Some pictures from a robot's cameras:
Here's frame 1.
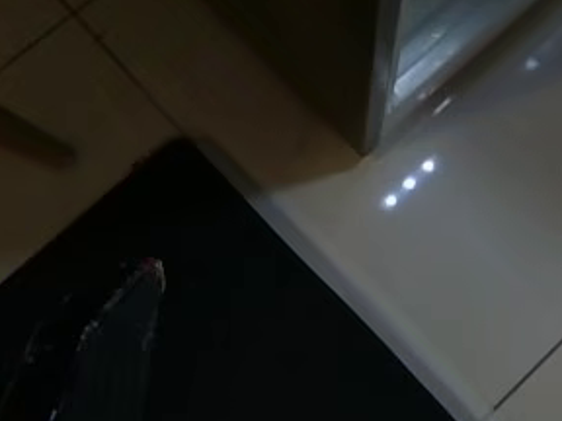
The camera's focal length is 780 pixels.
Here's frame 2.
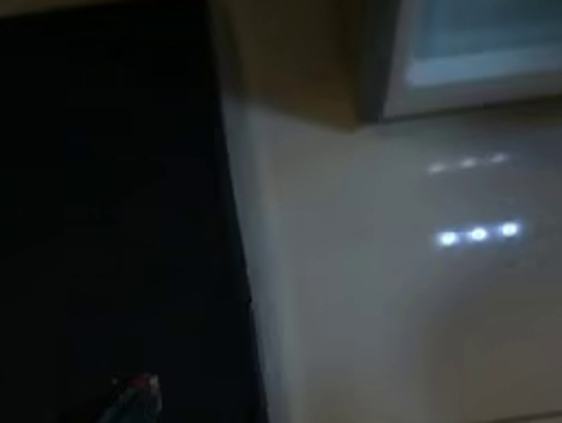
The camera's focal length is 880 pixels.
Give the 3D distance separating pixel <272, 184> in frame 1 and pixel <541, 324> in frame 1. 262 mm
